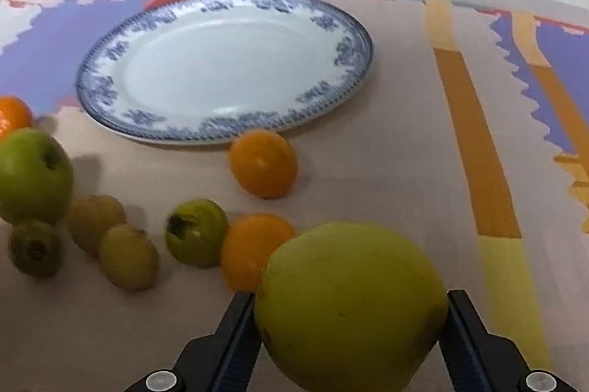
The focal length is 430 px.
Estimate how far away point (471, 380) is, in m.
0.080
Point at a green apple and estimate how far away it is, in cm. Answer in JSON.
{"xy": [30, 178], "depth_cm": 15.3}
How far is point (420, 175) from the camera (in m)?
0.224
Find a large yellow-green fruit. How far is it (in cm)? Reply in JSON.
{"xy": [349, 300], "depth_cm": 8.9}
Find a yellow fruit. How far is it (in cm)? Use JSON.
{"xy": [127, 253], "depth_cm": 15.0}
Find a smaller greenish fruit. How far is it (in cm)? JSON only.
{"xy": [196, 225], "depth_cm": 16.0}
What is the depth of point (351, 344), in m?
0.088
